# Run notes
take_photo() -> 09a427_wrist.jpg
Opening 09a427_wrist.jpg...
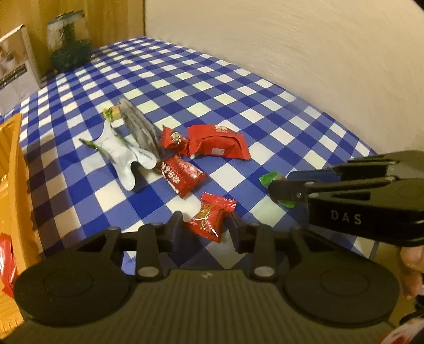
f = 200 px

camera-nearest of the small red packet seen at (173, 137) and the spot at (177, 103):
the small red packet seen at (173, 137)
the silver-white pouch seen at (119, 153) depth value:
18.7cm
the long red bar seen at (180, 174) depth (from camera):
18.7cm
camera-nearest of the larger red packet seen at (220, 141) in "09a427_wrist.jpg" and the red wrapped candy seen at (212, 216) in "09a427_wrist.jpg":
the red wrapped candy
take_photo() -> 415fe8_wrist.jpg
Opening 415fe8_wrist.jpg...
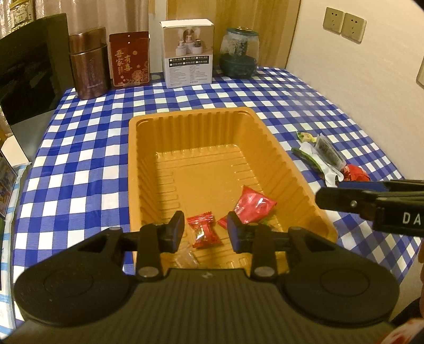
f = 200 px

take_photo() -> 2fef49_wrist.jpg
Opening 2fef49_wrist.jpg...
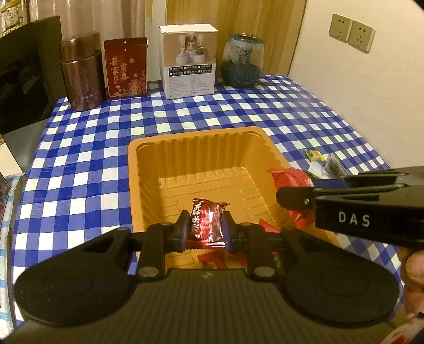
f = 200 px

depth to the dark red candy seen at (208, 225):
15.0cm
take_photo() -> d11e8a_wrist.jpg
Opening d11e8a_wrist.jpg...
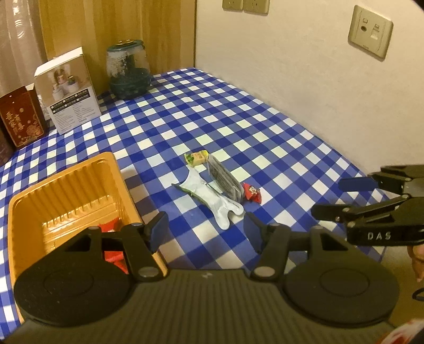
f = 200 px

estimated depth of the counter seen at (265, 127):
44.2cm
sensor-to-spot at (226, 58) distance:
56.3cm
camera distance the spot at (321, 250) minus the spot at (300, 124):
-38.7cm
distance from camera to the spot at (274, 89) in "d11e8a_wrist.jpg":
47.8cm
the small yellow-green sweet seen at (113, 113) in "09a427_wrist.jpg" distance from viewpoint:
25.3cm
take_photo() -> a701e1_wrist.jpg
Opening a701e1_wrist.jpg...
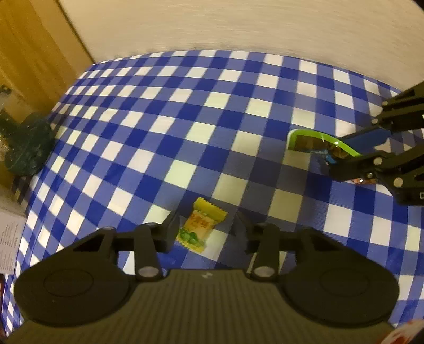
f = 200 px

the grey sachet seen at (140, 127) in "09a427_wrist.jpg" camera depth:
18.9cm
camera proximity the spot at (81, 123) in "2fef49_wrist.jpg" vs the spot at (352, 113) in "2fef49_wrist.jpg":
the spot at (81, 123) in "2fef49_wrist.jpg"
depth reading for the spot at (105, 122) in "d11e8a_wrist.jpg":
44.6cm
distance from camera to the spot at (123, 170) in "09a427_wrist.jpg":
17.5cm
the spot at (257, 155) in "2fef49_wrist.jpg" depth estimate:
31.5cm
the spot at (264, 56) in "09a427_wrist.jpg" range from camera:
34.4cm
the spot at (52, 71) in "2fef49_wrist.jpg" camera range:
50.2cm
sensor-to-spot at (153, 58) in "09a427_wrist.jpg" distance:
41.4cm
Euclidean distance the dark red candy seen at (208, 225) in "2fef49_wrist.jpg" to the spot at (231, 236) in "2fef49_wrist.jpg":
5.1cm
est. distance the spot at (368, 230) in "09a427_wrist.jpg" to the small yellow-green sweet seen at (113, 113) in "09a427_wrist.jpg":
30.2cm
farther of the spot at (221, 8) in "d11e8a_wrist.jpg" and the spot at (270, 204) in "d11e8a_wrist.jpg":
the spot at (221, 8) in "d11e8a_wrist.jpg"
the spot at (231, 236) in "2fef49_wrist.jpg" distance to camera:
10.1cm
